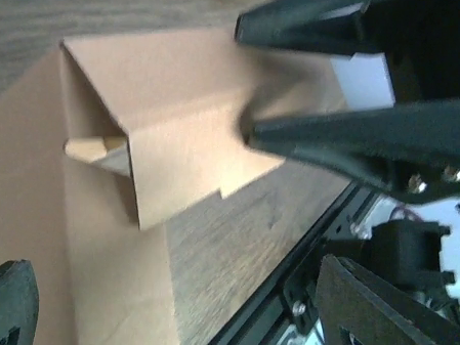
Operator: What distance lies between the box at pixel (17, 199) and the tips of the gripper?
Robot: approximately 81mm
